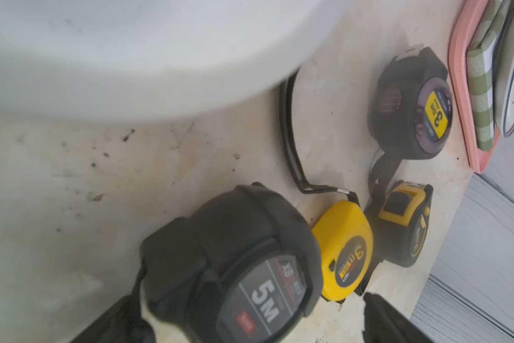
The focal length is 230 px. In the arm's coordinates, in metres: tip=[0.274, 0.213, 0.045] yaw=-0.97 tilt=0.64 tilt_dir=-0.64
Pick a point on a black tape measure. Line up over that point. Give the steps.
Black tape measure: pixel (242, 270)
Where the gripper would land: (254, 300)
Offset right in the image ~ -0.010 m
Offset up in the image ~ 0.023 m
Image right, in the arm's axes = (cos(yaw), sin(yaw)) = (cos(-0.97), sin(-0.97)) = (0.565, -0.825)
Image up, in the arm's axes = (-sin(yaw), cos(yaw)) = (0.825, 0.565)
Move = offset right * image right + offset up * image up = -0.010 * (0.565, -0.825) + 0.023 * (0.825, 0.565) = (0.013, 0.021) m
Target = tip + move = (0.274, 0.213) + (0.013, 0.021) = (0.287, 0.234) m
Distance to move = sqrt(0.013**2 + 0.021**2) = 0.025 m
Lined up before the move (within 0.02 m)? 0.025 >= 0.02, so no
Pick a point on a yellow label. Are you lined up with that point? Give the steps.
Yellow label: pixel (437, 115)
Where the gripper would land: (254, 300)
Offset right in the image ~ 0.151 m
Offset up in the image ~ 0.064 m
Image right, in the arm's axes = (cos(yaw), sin(yaw)) = (cos(-0.97), sin(-0.97)) = (0.565, -0.825)
Image up, in the arm's axes = (-sin(yaw), cos(yaw)) = (0.825, 0.565)
Move = offset right * image right + offset up * image up = 0.151 * (0.565, -0.825) + 0.064 * (0.825, 0.565) = (0.138, -0.088) m
Target = tip + move = (0.274, 0.213) + (0.138, -0.088) = (0.412, 0.125) m
Distance to move = sqrt(0.138**2 + (-0.088)**2) = 0.164 m
Lined up (within 0.02 m)? 0.164 >= 0.02, so no
